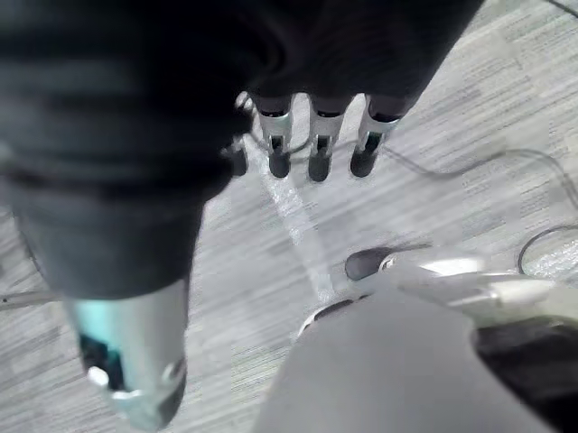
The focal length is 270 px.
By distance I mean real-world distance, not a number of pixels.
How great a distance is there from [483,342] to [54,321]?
100.4 centimetres

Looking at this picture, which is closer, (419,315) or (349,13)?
(349,13)

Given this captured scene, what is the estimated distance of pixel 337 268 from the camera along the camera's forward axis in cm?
57.9

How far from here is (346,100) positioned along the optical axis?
0.099m

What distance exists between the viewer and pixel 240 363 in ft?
2.073

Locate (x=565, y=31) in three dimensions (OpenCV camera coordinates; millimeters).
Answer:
(523, -363, 481)

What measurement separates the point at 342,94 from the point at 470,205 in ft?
1.841

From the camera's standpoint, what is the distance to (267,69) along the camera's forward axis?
0.062 m

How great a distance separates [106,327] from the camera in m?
0.061

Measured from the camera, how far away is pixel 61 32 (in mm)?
37

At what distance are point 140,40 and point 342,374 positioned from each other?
0.133 metres

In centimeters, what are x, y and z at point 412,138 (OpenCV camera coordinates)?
(25.7, -17.6, 54.1)

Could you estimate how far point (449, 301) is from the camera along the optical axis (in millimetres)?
148

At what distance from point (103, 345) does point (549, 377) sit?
135 millimetres

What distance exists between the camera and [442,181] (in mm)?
534

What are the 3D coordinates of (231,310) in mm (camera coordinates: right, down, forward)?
(-117, 194, 633)

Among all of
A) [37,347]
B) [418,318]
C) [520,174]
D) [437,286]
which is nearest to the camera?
[418,318]

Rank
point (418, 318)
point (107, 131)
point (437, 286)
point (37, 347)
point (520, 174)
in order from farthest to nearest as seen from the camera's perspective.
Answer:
point (37, 347) > point (520, 174) > point (437, 286) > point (418, 318) > point (107, 131)

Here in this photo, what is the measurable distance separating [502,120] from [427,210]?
0.696ft

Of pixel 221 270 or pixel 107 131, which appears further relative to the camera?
pixel 221 270

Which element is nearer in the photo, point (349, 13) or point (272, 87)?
point (349, 13)

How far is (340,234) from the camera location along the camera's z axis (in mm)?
575

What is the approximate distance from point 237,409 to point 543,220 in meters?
0.748
